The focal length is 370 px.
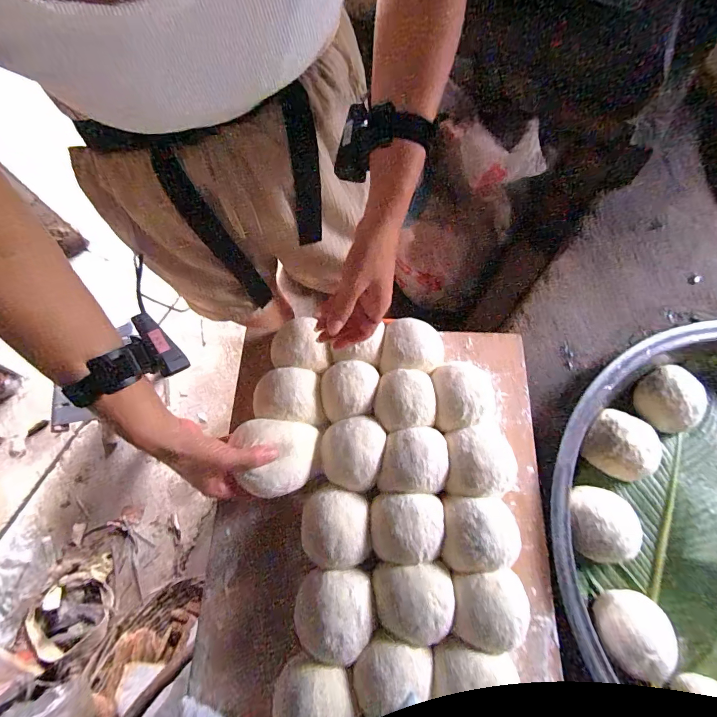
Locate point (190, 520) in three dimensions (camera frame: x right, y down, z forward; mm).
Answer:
(-513, 493, 1118)

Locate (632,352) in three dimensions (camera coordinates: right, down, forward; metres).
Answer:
(0.397, -0.009, 0.530)

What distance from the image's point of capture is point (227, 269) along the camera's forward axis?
532 mm

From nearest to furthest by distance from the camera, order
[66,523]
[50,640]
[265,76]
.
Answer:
[265,76], [50,640], [66,523]

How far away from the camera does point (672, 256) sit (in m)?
0.609

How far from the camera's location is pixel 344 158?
39.0 centimetres

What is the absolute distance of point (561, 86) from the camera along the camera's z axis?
1.813ft

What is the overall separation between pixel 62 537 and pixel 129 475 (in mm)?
257

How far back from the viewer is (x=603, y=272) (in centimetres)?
61.0

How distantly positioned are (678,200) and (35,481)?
6.022 ft

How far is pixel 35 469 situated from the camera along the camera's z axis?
1.199m

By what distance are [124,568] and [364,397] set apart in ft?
3.549

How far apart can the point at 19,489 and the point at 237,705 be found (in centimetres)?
125.0

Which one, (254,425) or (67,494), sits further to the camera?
(67,494)

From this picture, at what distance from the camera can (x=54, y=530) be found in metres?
1.137

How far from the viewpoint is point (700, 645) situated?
0.468m

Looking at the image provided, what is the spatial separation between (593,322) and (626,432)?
173 mm

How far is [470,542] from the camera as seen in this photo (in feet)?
1.297

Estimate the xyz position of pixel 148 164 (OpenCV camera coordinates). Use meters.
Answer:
(-0.218, -0.201, 0.381)

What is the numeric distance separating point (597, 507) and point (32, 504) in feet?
5.078

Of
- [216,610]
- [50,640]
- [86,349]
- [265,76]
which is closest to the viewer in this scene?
[265,76]

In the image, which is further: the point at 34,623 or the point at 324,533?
the point at 34,623

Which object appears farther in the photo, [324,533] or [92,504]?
[92,504]
